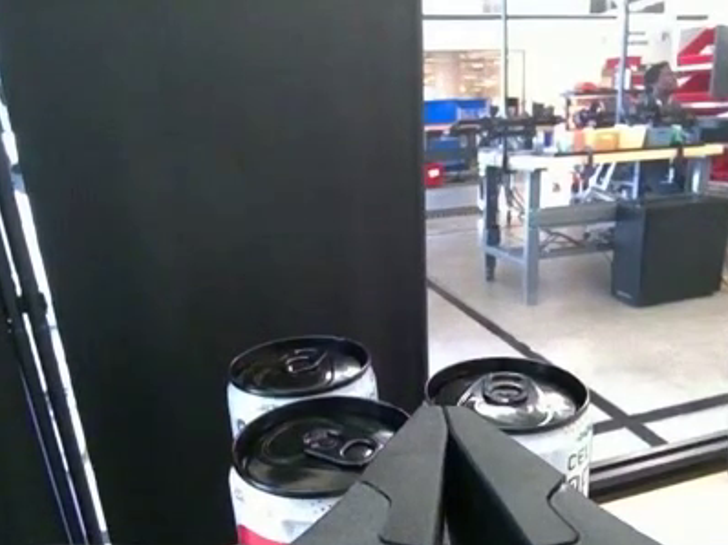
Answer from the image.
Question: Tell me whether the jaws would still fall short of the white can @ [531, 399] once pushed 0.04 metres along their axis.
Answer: yes

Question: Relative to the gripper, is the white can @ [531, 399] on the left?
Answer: no

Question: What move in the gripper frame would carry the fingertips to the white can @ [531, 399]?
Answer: right 0.035 metres, down 0.033 metres, forward 0.082 metres

